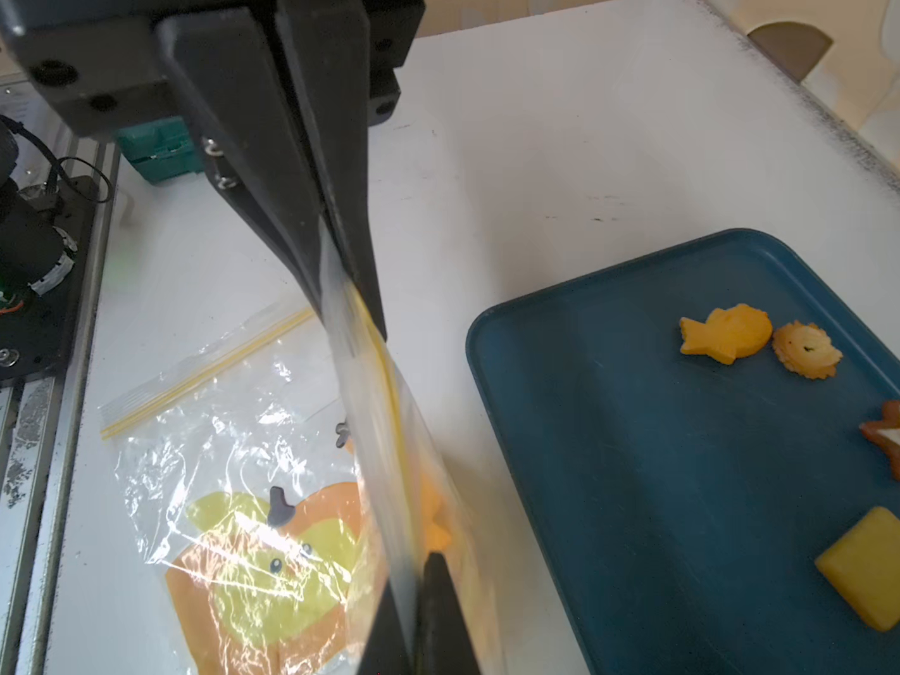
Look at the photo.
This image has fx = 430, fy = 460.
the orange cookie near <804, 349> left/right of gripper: right
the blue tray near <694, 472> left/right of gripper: right
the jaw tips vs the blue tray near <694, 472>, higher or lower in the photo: lower
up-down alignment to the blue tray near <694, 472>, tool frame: down by 9.6 centimeters
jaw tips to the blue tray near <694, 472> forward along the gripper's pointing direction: 13.9 centimeters
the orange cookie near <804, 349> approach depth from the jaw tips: 19.6 centimeters
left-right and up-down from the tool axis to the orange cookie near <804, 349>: right by 26.5 centimeters / down by 4.6 centimeters
